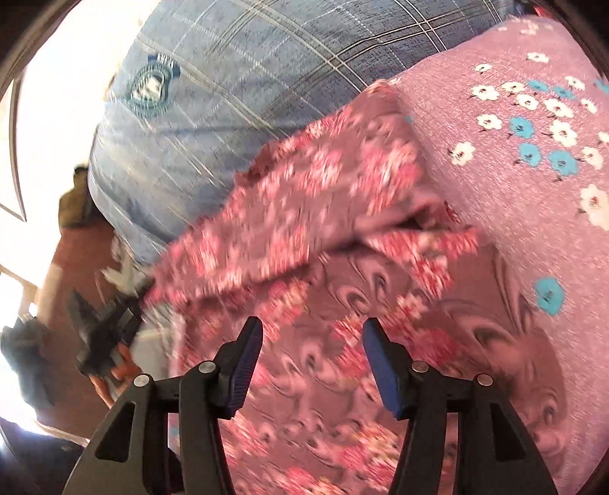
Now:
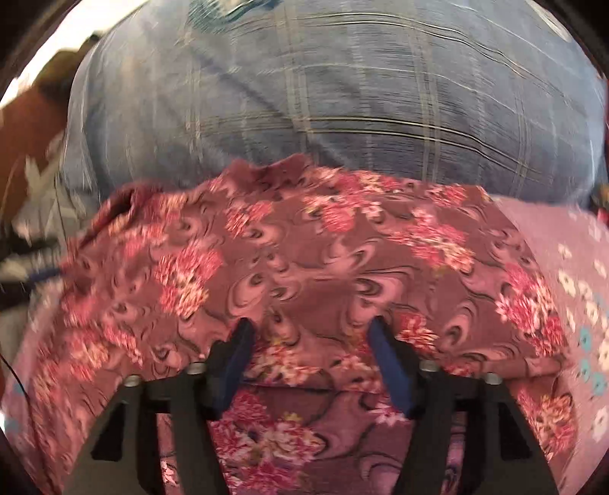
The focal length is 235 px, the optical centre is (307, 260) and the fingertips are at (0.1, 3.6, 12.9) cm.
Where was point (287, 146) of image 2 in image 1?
[263, 139]
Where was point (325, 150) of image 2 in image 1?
[284, 126]
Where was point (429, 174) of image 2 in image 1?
[362, 87]
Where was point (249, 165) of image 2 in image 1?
[240, 172]
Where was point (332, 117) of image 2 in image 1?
[271, 106]
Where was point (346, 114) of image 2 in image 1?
[277, 96]
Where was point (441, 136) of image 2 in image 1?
[344, 58]
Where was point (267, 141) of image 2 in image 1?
[250, 146]
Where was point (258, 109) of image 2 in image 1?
[228, 133]
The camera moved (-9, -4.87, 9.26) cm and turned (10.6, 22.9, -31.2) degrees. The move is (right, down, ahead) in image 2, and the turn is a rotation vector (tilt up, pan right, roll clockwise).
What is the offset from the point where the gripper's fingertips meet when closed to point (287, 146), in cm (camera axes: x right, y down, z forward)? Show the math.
Match in image 1: (263, 139)
Lens distortion: too large to triangulate
Estimated depth ≈ 26.8 cm
Right of the camera ≈ -2.5 cm
Down from the camera ≈ -14.2 cm
Offset = (right, down, depth) − fingertips = (-2.5, -14.2, 26.8) − (0.1, 3.6, 12.9) = (-2.6, -17.8, 13.9) cm
Would closing now pinch that exact spot? no
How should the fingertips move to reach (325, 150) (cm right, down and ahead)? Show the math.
Match in image 1: (284, 126)
Lens distortion: too large to triangulate
Estimated depth ≈ 26.2 cm
Right of the camera ≈ 2.1 cm
Down from the camera ≈ -13.2 cm
Offset = (right, down, depth) − fingertips = (2.1, -13.2, 26.2) − (0.1, 3.6, 12.9) = (2.0, -16.8, 13.3) cm
Would closing now pinch that exact spot? no
